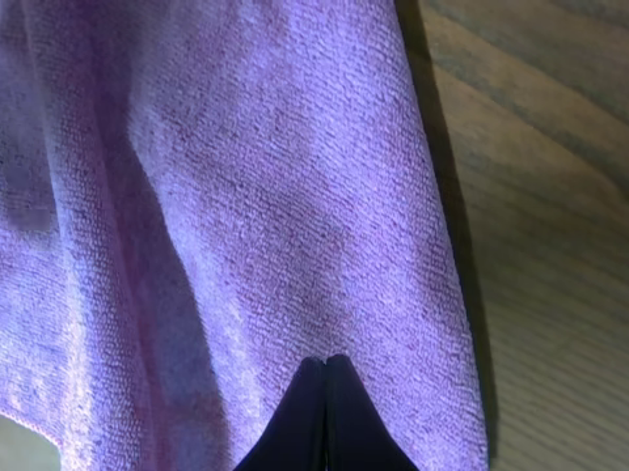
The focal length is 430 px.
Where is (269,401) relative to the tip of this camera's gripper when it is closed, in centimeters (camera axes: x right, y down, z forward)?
(-1.8, 2.7, 6.4)

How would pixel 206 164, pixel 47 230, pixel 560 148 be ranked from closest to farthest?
1. pixel 560 148
2. pixel 206 164
3. pixel 47 230

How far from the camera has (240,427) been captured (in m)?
0.167

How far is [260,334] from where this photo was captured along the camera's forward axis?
15.4 centimetres

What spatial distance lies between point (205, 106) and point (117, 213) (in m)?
0.054

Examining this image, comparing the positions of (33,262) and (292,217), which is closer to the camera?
(292,217)

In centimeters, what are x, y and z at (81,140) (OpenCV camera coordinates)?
(-8.6, -3.5, 15.7)

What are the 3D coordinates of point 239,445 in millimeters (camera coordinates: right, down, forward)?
(-30, 83, 169)

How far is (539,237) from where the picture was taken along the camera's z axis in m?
0.136

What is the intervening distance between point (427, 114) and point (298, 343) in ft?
0.297

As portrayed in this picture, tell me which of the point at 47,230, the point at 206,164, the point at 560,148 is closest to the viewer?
the point at 560,148

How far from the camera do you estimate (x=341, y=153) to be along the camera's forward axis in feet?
0.464

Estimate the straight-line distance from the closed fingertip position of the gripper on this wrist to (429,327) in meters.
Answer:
0.060

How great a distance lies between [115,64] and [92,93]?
0.046 ft

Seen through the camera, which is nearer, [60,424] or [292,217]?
[292,217]

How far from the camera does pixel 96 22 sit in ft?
0.520

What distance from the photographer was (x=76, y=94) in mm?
157

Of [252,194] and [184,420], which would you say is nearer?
[252,194]

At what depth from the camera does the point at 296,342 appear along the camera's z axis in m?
0.152

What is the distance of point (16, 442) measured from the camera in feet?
0.669

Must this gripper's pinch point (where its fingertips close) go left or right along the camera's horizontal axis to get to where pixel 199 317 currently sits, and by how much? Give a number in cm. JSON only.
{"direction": "left", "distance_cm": 4.5}

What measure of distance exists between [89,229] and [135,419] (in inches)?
2.86

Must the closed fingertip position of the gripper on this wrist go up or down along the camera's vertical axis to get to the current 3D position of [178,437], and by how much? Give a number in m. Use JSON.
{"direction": "down", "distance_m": 0.047}

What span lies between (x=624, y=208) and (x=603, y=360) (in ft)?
0.163

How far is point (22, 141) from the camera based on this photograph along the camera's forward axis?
173mm

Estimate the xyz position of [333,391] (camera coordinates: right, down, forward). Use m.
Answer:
(0.003, 0.028, 0.075)

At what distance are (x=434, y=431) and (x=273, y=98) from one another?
128mm
